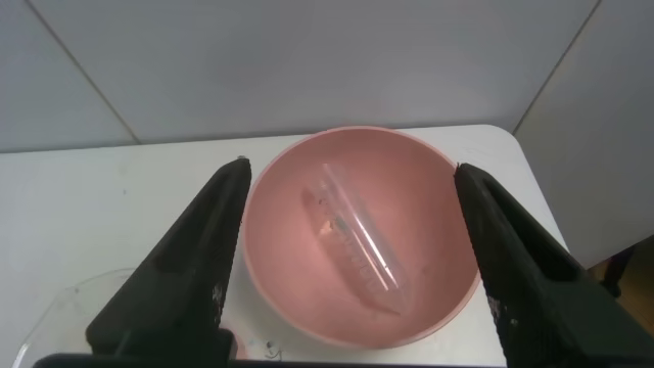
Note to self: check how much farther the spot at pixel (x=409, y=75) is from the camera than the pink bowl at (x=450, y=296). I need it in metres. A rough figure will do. 0.09 meters
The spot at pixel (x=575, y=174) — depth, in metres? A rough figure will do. 0.42 meters
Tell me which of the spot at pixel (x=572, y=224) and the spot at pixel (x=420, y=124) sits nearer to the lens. the spot at pixel (x=420, y=124)
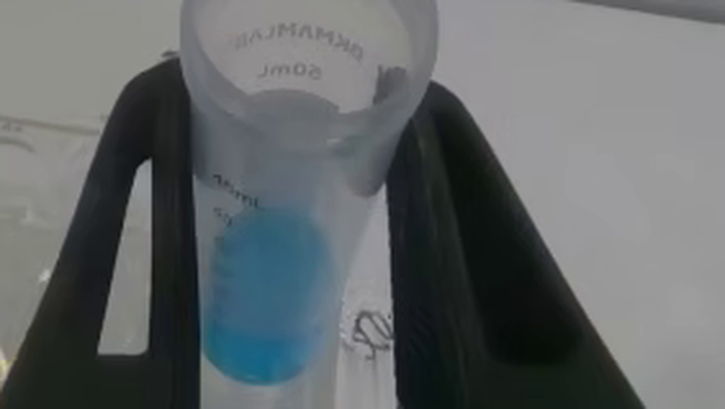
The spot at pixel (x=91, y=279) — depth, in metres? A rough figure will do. 0.09 meters
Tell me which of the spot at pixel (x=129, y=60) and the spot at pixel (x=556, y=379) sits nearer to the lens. the spot at pixel (x=556, y=379)
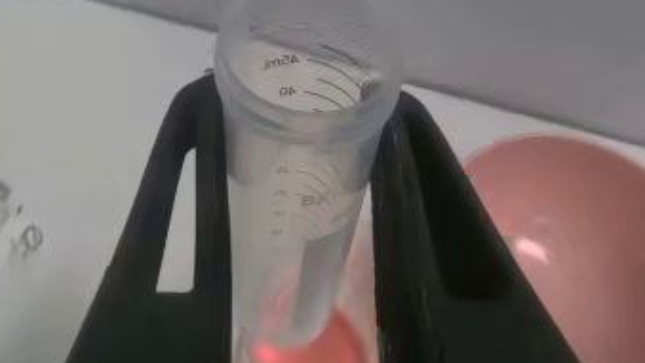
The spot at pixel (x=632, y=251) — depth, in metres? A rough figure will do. 0.38 meters
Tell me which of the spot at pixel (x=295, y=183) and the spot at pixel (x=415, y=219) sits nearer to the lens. the spot at pixel (x=415, y=219)
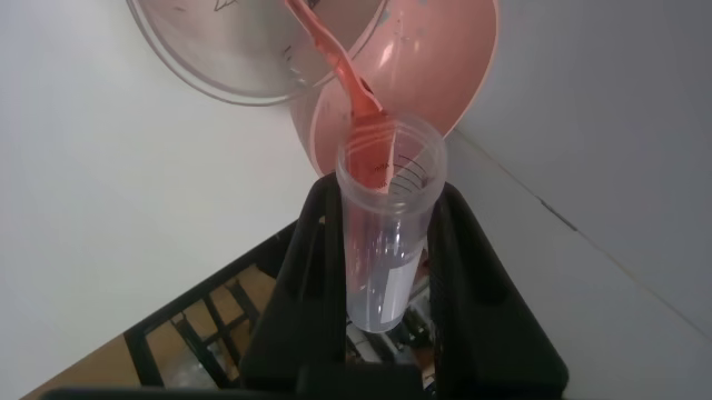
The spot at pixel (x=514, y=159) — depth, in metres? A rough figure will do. 0.38 meters
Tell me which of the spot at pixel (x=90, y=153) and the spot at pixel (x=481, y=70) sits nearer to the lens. the spot at pixel (x=90, y=153)
